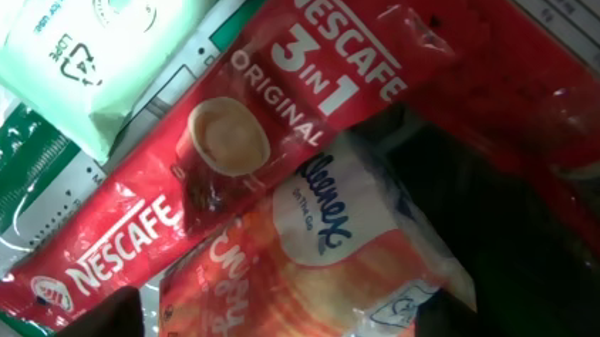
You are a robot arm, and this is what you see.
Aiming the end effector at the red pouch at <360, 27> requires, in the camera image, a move up.
